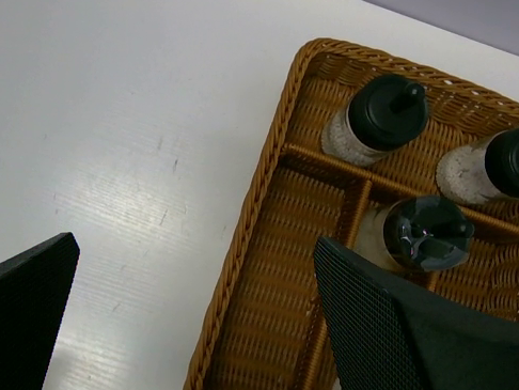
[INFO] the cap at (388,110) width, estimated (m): 0.067
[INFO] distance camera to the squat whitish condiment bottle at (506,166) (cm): 34.9
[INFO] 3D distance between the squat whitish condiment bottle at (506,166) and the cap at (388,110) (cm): 11.2
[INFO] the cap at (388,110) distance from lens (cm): 34.4
